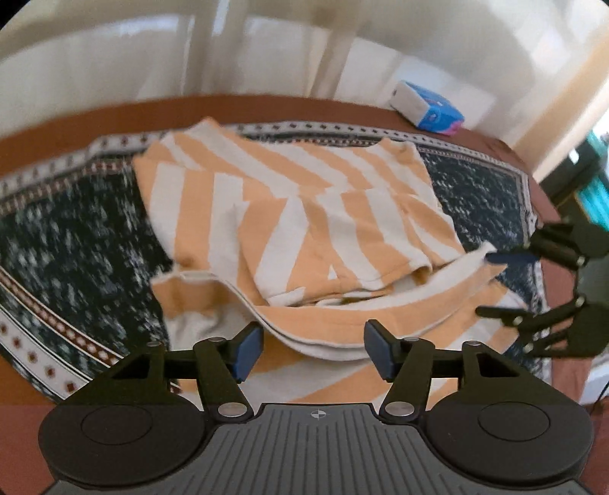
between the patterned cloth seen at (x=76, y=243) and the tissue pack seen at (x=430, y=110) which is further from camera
The tissue pack
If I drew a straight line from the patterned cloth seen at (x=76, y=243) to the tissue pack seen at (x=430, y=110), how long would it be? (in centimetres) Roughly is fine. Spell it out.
Fifty-three centimetres
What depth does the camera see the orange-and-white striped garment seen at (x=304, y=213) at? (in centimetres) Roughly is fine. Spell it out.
Twenty-three centimetres
